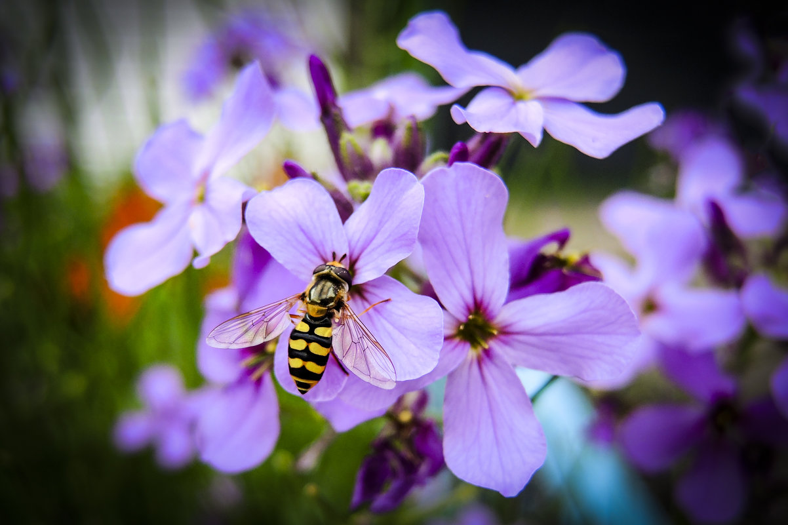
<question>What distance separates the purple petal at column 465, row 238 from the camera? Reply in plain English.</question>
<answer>Looking through the camera, the purple petal at column 465, row 238 is about 4.4 cm away.</answer>
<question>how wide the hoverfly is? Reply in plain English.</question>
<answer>The span of the hoverfly from edge to edge is 1.2 cm.</answer>
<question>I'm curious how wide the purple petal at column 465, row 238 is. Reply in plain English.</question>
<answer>The real-world width of the purple petal at column 465, row 238 is close to 0.6 cm.</answer>
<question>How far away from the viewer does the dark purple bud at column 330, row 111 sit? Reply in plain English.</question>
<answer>The distance between the lens and the dark purple bud at column 330, row 111 is 5.4 cm.</answer>
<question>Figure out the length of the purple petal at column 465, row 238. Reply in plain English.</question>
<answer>The true length of the purple petal at column 465, row 238, not its pixel size, is 1.0 cm.</answer>
